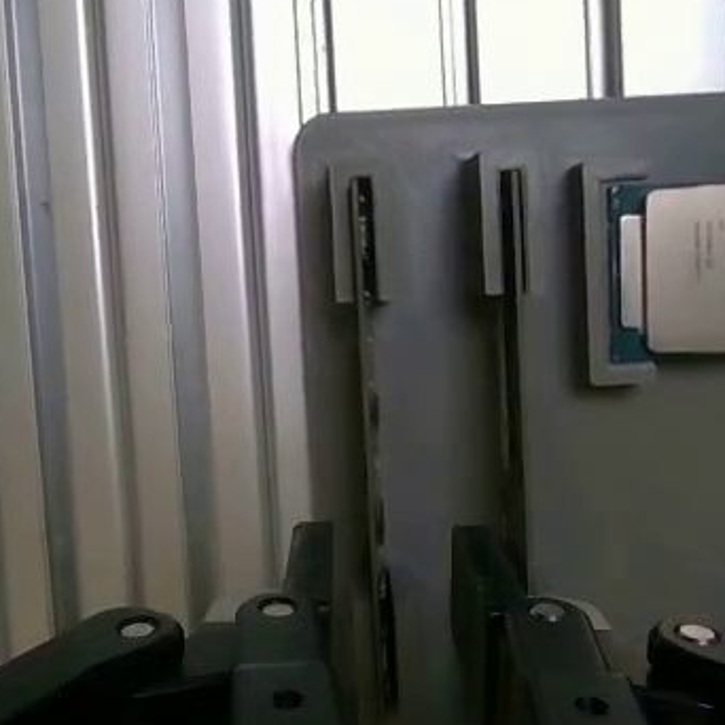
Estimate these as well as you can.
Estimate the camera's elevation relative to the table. approximately 23.5 centimetres
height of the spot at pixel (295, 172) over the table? approximately 0.0 centimetres
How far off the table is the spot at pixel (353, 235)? approximately 2.4 centimetres
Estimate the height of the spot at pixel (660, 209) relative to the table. approximately 2.3 centimetres
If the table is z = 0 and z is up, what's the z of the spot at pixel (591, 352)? approximately 1.6 centimetres
